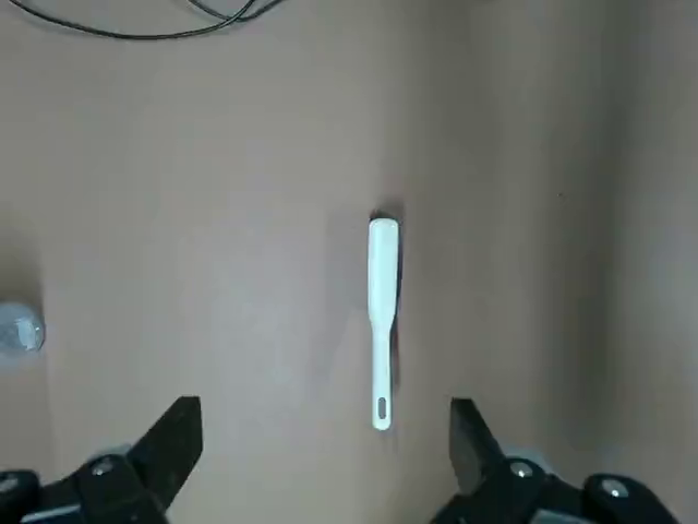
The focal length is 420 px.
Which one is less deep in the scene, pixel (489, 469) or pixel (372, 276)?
pixel (489, 469)
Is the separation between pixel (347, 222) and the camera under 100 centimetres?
yes
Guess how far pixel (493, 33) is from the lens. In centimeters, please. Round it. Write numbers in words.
fifty-eight centimetres
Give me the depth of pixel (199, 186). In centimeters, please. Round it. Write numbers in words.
sixty centimetres
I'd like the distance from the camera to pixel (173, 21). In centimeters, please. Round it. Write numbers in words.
fifty-seven centimetres
